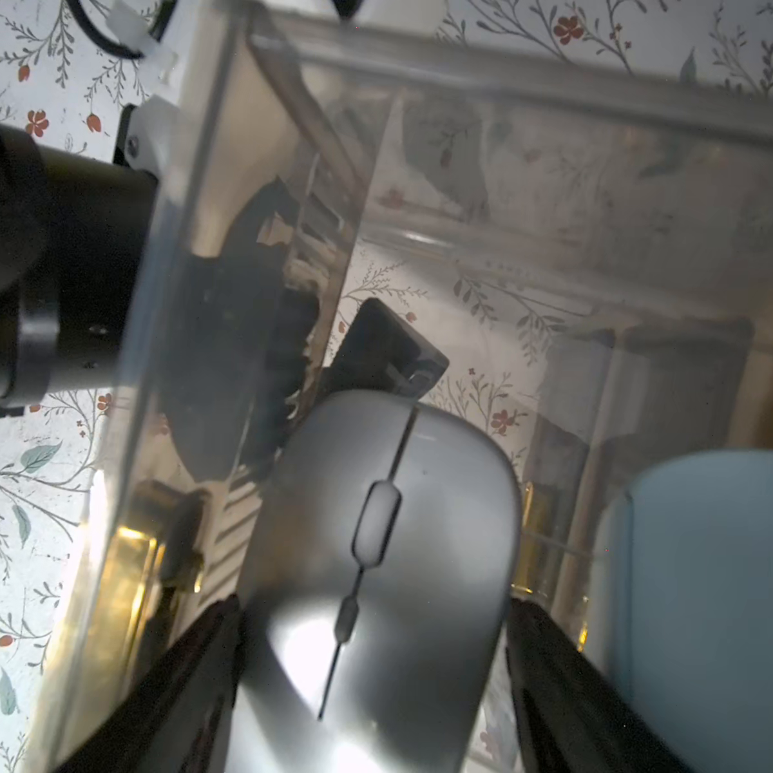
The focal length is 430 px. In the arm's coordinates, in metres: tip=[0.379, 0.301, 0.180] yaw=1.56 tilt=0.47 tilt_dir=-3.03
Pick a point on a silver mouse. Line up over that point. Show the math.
Silver mouse: at (335, 642)
Going straight down, the gripper lands at: (381, 626)
Gap right in the image ~ -0.008 m
Gap up in the image ~ 0.006 m (measured parallel to the ground, though from here the point appears below the landing spot)
Image right, in the arm's axes = (cos(yaw), sin(yaw)) = (cos(1.56), sin(1.56)) = (0.011, 1.000)
Image up, in the arm's axes = (-sin(yaw), cos(yaw)) = (-1.000, 0.011)
Move = gap right * image right + gap up * image up = -0.008 * (0.011, 1.000) + 0.006 * (-1.000, 0.011) = (-0.006, -0.008) m
New position = tip + move = (0.379, 0.301) + (-0.006, -0.008) = (0.373, 0.293) m
Distance to move = sqrt((-0.006)**2 + (-0.008)**2) = 0.010 m
Lined up before the move (within 0.02 m)? 0.010 < 0.02, so yes
